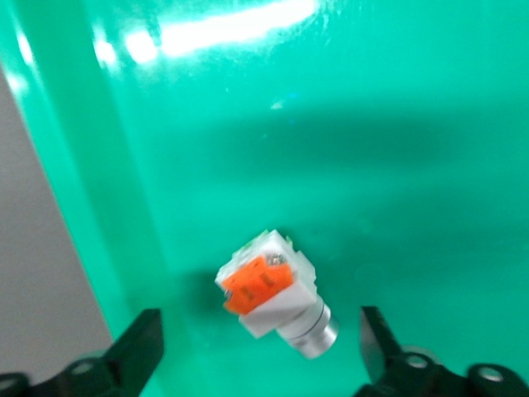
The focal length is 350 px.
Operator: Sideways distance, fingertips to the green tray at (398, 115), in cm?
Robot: Probably 6.3 cm right.
